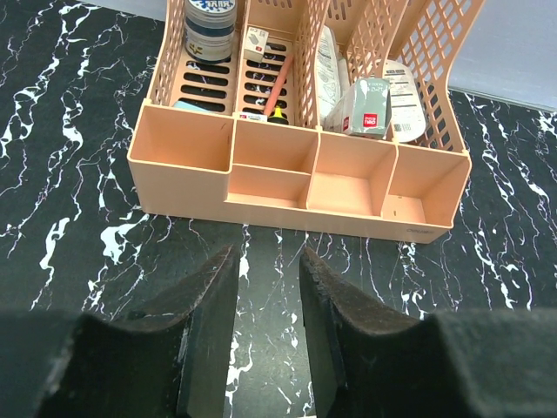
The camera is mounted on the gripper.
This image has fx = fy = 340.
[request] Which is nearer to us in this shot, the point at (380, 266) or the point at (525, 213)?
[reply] the point at (380, 266)
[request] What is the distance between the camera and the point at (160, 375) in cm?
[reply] 5.6 cm
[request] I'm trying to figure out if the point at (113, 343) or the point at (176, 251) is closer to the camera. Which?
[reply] the point at (113, 343)
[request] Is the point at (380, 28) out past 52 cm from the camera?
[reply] no
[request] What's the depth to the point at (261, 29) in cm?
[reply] 49.2 cm
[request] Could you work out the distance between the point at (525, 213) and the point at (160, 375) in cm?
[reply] 52.8 cm
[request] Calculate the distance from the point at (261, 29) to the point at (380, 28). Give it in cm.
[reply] 17.7 cm
